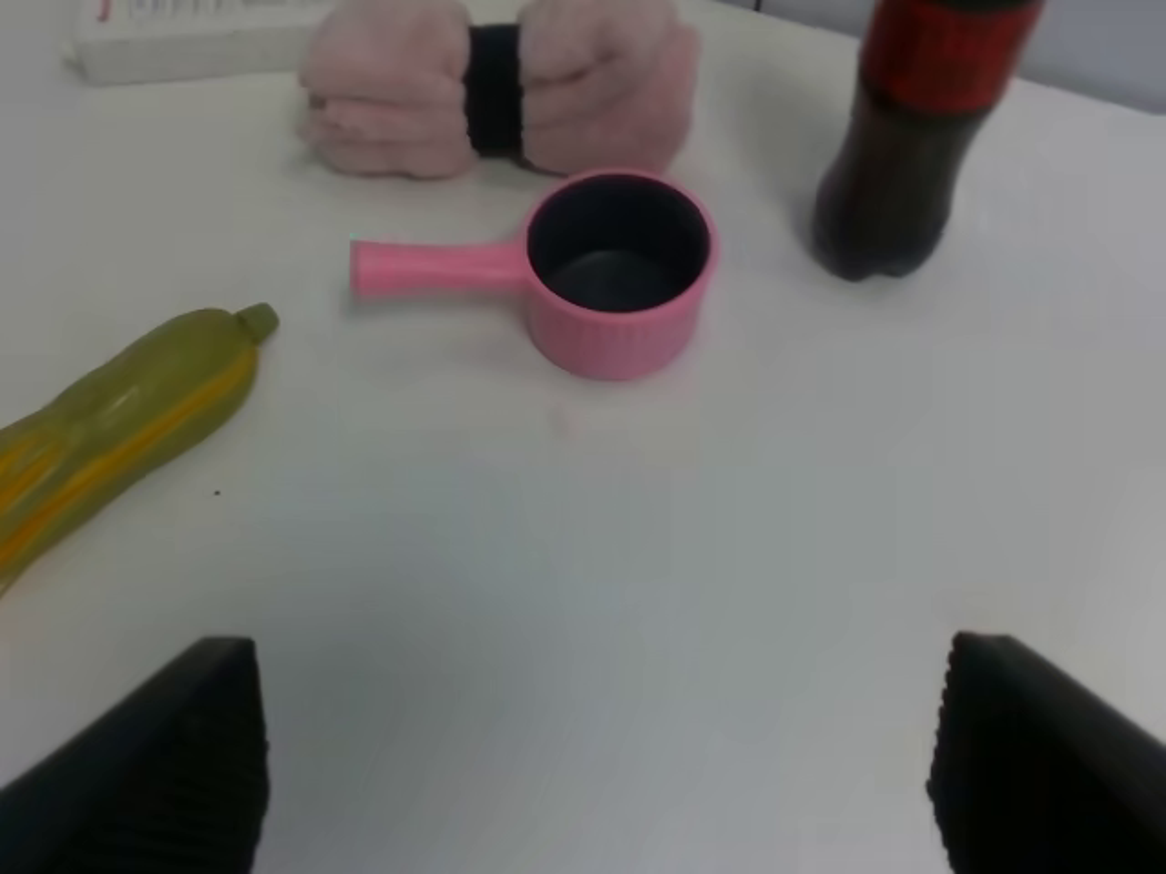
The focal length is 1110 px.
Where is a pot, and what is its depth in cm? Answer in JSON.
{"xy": [618, 274], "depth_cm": 54.5}
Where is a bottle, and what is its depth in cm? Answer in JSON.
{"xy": [919, 137], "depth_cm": 46.5}
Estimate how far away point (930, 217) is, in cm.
52.0
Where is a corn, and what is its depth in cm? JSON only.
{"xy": [119, 439], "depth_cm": 45.0}
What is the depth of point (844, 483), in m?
0.491
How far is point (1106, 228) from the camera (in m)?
0.579
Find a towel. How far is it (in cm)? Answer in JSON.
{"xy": [593, 82], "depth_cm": 51.9}
